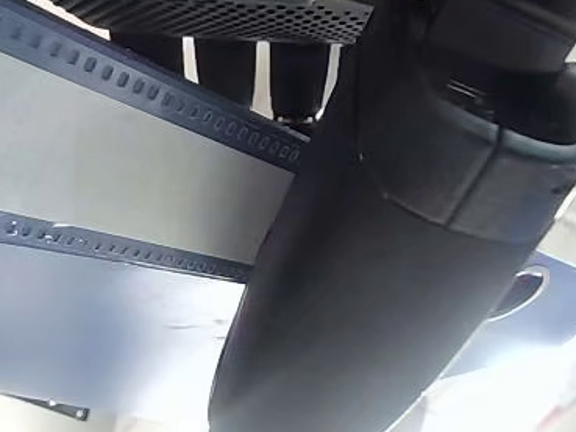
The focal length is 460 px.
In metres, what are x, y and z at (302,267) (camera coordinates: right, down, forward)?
(0.002, 0.006, 0.059)

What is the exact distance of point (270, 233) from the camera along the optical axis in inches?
2.57

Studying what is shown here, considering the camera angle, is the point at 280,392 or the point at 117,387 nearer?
the point at 280,392

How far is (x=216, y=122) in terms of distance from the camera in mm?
76

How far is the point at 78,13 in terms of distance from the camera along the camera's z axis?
0.242ft

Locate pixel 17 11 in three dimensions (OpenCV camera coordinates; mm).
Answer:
(-36, -27, 62)

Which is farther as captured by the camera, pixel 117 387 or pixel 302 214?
pixel 117 387

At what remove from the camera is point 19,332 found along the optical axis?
10.8 centimetres

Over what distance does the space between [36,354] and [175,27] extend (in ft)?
0.28

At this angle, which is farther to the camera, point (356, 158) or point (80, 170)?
point (80, 170)

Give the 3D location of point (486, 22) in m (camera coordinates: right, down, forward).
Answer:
(0.021, -0.020, 0.046)

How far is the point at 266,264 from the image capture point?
66 millimetres

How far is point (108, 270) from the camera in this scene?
0.311ft

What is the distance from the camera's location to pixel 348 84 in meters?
0.05

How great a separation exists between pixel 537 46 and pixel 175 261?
71 mm

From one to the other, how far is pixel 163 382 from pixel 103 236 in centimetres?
6.3

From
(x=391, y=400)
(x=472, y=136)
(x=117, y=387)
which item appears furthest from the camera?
(x=117, y=387)

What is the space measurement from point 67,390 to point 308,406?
8.9 cm

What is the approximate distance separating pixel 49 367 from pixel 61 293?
0.03 metres

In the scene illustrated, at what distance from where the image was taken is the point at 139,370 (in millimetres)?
127

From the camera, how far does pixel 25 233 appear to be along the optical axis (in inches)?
3.14

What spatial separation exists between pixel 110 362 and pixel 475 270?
0.10m

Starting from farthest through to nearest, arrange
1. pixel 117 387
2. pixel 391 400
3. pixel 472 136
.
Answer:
pixel 117 387, pixel 391 400, pixel 472 136
